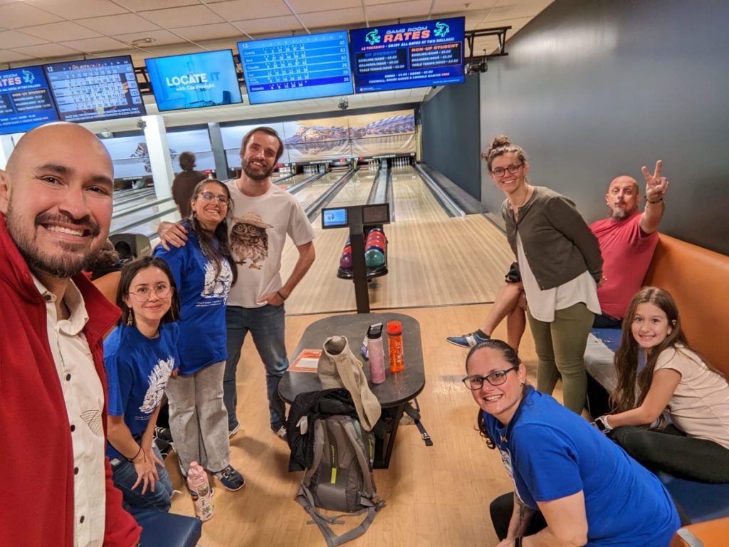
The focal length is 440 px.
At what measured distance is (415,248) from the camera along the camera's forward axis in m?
6.11

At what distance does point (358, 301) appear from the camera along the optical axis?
386 centimetres

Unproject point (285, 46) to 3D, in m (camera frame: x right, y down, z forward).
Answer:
(-0.82, -2.33, 4.51)

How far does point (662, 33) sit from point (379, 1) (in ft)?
7.80

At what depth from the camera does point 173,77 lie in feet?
15.8

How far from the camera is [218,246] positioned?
6.53 feet

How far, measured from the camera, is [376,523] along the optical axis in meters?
1.89

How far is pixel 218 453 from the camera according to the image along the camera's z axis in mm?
2123

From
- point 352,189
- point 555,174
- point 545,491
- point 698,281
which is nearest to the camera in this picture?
point 545,491

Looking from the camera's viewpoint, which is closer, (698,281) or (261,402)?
(698,281)

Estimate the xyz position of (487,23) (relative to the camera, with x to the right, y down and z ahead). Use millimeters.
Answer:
(1447, -2941, 5168)

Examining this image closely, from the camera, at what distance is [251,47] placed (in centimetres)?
451

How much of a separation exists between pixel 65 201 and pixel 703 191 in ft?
9.12

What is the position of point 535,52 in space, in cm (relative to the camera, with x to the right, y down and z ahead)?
(185, -240, 475)

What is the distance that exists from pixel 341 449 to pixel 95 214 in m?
1.48

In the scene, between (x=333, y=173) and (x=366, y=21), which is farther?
(x=333, y=173)

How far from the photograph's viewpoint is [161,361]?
162 centimetres

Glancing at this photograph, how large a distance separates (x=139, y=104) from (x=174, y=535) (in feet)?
16.2

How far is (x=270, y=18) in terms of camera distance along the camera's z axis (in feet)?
13.6

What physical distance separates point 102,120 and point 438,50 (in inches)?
153

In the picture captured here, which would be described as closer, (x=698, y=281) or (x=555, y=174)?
(x=698, y=281)

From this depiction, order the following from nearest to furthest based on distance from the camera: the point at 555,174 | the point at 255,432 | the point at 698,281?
the point at 698,281 < the point at 255,432 < the point at 555,174

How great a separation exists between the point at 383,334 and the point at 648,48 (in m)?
2.38
